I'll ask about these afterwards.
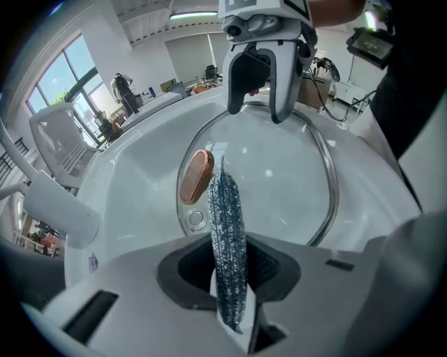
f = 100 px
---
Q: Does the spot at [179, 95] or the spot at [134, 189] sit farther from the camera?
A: Farther: the spot at [179, 95]
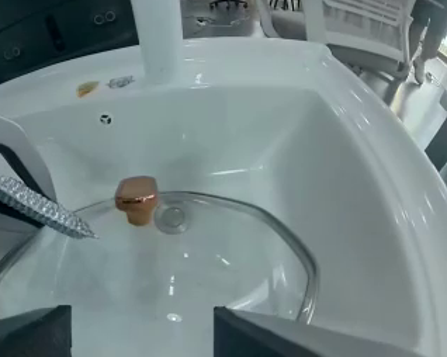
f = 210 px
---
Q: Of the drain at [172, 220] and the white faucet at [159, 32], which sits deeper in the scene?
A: It's the drain.
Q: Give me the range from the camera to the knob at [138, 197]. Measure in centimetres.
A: Roughly 15.0 centimetres from the viewpoint.
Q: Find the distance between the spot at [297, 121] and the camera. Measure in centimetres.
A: About 30.9 centimetres from the camera.
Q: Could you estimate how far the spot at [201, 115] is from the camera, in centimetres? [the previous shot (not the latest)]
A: The spot at [201, 115] sits about 26.4 centimetres away.
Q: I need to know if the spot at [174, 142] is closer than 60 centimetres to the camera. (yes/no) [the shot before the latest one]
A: Yes.
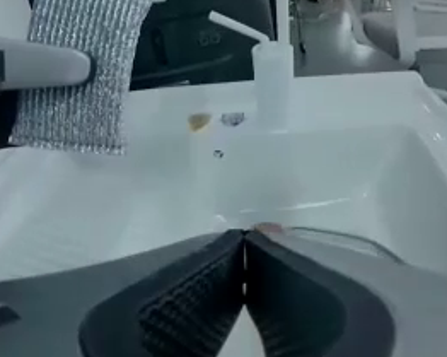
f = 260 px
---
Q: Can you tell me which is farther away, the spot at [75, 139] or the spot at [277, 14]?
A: The spot at [277, 14], it's more distant.
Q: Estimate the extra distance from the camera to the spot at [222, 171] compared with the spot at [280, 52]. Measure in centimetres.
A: Around 11.9 centimetres deeper.
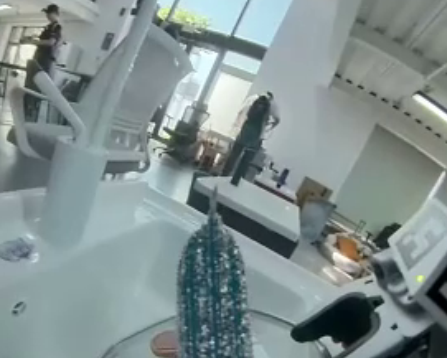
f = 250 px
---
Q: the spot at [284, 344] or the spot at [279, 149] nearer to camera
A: The spot at [284, 344] sits closer.
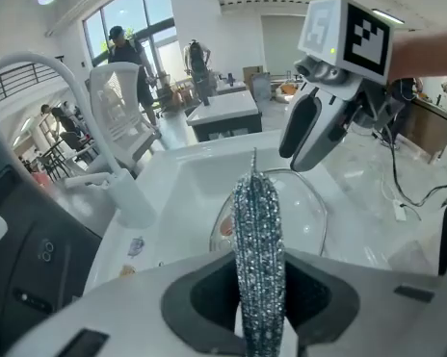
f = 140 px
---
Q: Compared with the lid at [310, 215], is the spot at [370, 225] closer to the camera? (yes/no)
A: Yes.
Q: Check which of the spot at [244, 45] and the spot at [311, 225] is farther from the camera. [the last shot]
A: The spot at [244, 45], it's more distant.
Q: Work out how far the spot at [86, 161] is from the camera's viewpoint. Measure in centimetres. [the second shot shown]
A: 29.3 centimetres from the camera.
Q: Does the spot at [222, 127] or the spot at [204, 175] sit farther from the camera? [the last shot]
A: The spot at [222, 127] is deeper.
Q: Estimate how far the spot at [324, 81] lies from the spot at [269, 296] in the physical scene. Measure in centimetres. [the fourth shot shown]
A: They're about 464.6 centimetres apart.
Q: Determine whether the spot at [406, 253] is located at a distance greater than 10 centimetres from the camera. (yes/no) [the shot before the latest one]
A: Yes.
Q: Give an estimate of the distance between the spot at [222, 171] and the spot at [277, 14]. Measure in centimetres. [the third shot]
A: Roughly 24.5 centimetres.
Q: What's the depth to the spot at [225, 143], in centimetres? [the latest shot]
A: Around 44.4 centimetres.
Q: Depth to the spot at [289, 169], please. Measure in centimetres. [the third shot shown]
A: Roughly 39.1 centimetres from the viewpoint.
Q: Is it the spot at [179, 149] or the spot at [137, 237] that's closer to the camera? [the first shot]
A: I'd say the spot at [137, 237].
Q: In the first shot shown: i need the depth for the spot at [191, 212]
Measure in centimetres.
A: I'd estimate 25.3 centimetres.
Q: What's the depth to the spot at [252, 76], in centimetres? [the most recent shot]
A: It's 326.7 centimetres away.
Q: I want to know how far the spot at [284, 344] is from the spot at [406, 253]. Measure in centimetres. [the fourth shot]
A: Straight line: 19.7 centimetres.
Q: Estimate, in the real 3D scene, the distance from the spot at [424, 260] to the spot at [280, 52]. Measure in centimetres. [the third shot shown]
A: Approximately 32.1 centimetres.
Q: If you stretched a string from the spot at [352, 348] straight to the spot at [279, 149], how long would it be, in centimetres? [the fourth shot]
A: Looks like 458.7 centimetres.
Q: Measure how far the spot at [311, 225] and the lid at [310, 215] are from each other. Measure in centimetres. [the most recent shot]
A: About 1.8 centimetres apart.
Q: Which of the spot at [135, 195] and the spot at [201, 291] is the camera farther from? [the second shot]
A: The spot at [201, 291] is farther.
